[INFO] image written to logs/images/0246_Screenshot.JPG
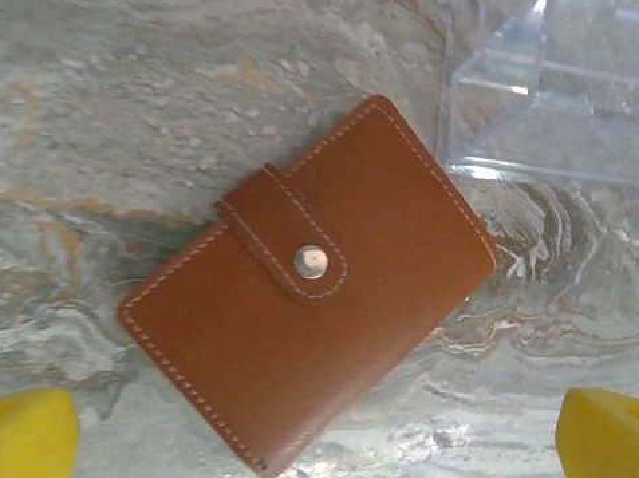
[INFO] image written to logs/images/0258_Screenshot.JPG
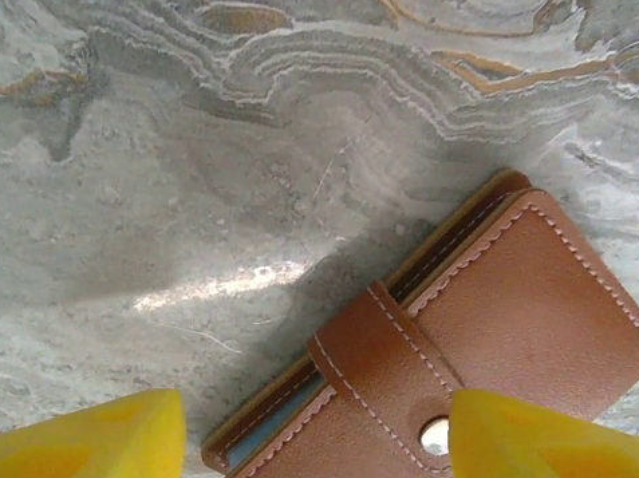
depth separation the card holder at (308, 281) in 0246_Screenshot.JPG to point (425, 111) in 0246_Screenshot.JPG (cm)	3.6
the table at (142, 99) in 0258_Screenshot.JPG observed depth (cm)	9.5
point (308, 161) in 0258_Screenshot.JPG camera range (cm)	10.9
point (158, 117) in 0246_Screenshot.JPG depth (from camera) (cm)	16.2
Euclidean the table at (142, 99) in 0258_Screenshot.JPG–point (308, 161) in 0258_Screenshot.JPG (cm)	3.5
